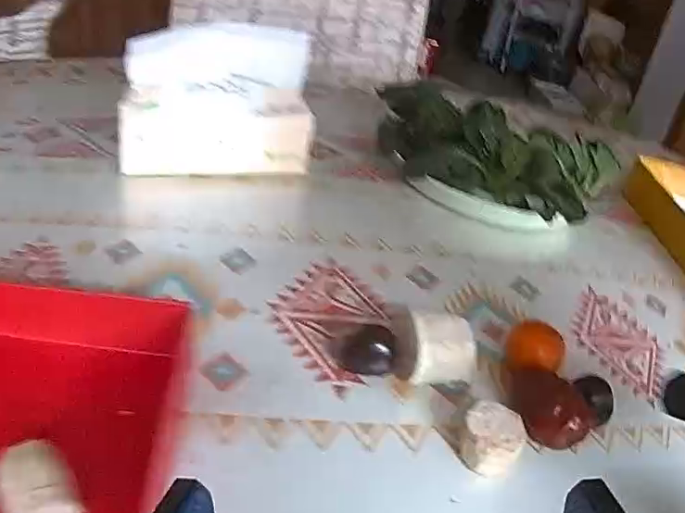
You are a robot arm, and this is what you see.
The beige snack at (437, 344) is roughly 0.038 metres across.
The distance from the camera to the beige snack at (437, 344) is 0.267 metres.
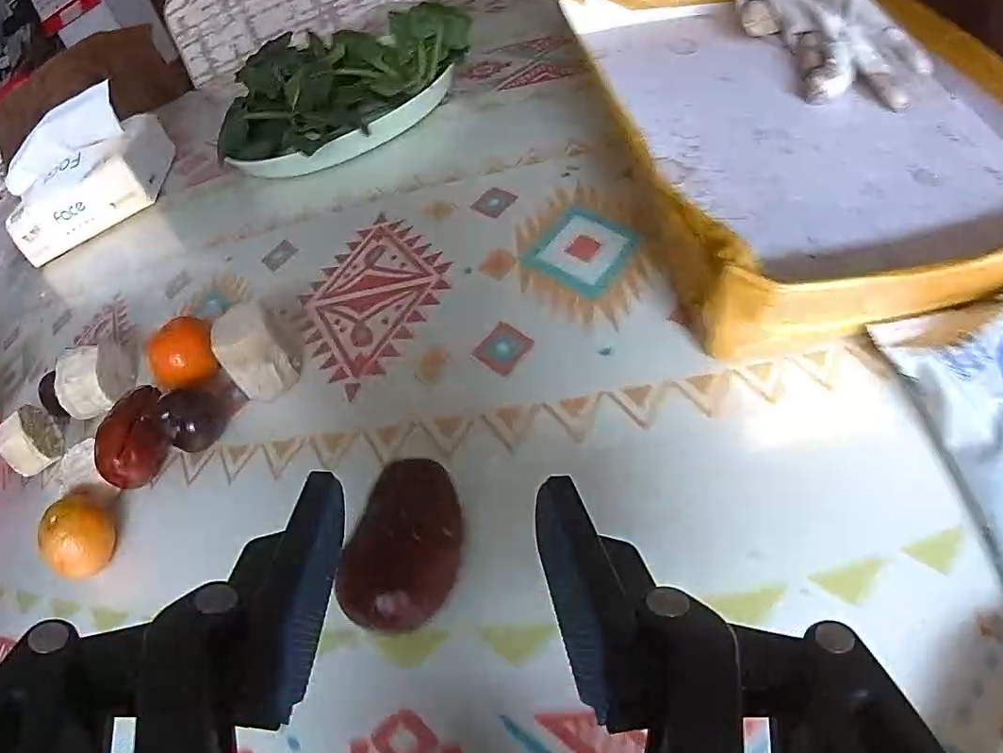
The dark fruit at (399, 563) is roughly 0.029 metres across.
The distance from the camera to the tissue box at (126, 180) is 0.378 metres.
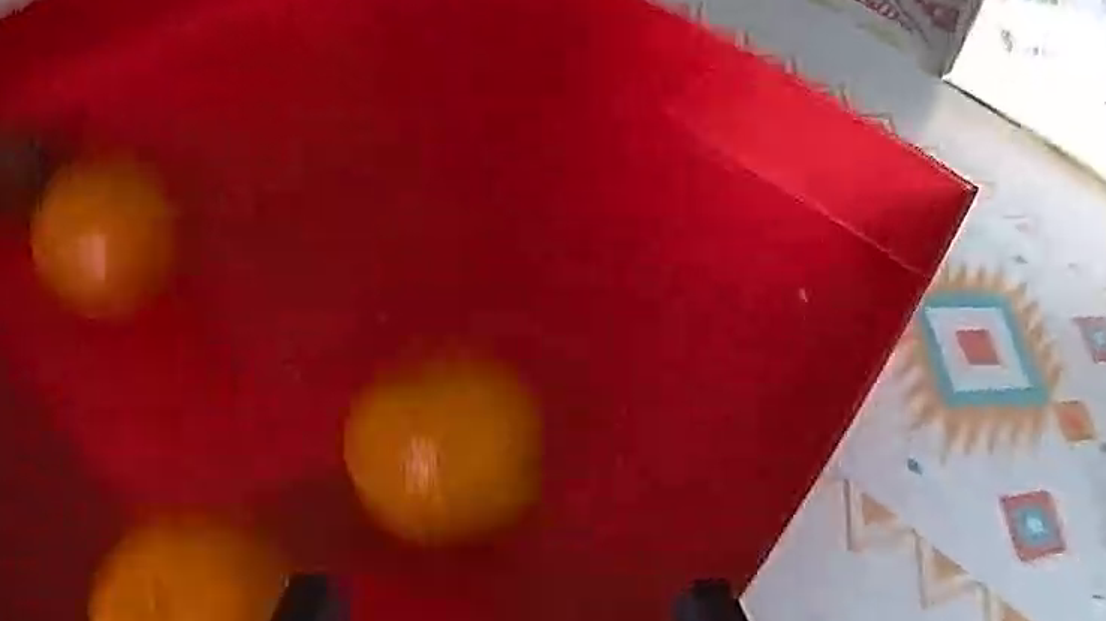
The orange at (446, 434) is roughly 0.034 metres across.
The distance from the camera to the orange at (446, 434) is 0.150 metres.
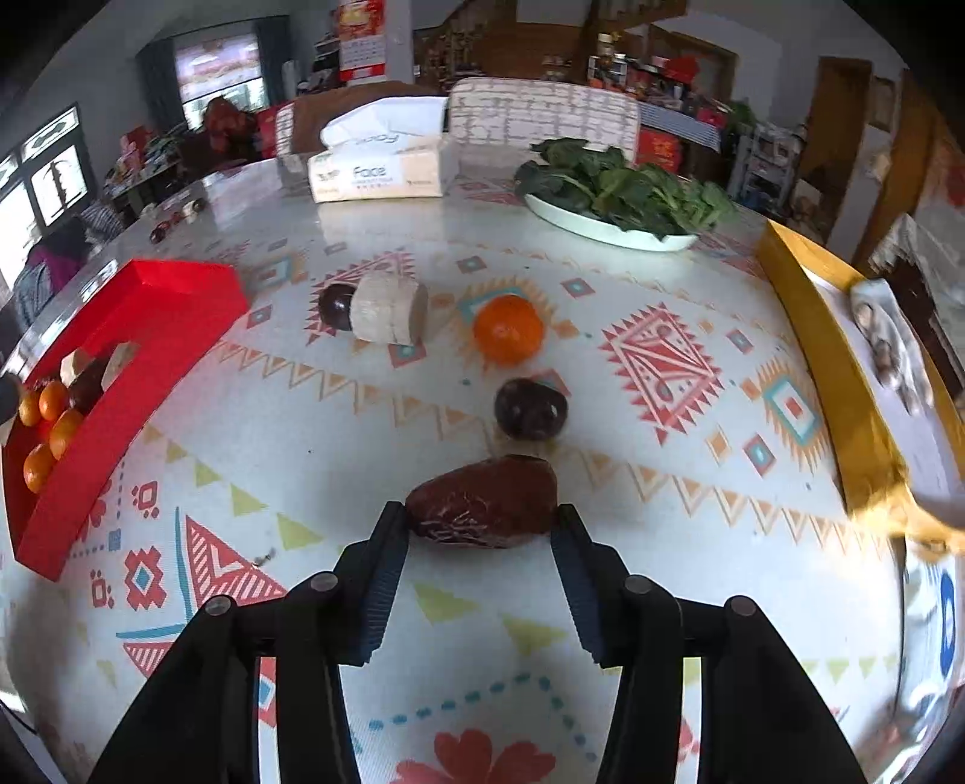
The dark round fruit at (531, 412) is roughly 0.028 metres across.
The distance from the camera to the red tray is 0.218 metres.
